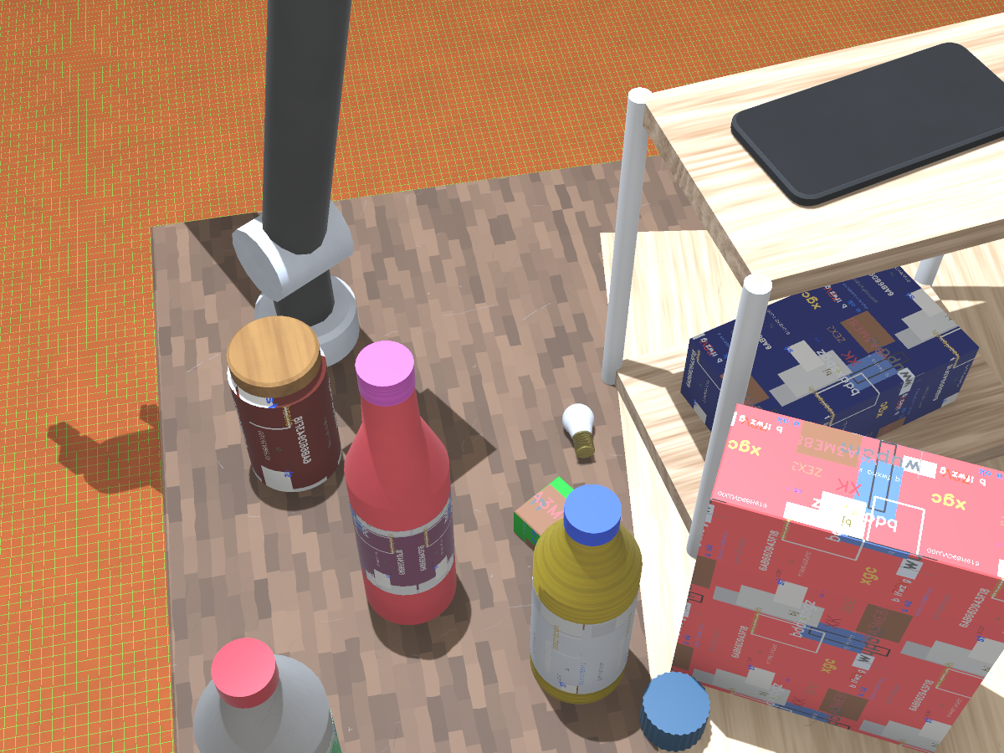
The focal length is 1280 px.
The depth of the cap at x=674, y=711 is seventy-six centimetres.
The depth of the bottle at x=584, y=598 is sixty-nine centimetres.
The depth of the spot at pixel x=888, y=61 is seventy-six centimetres.
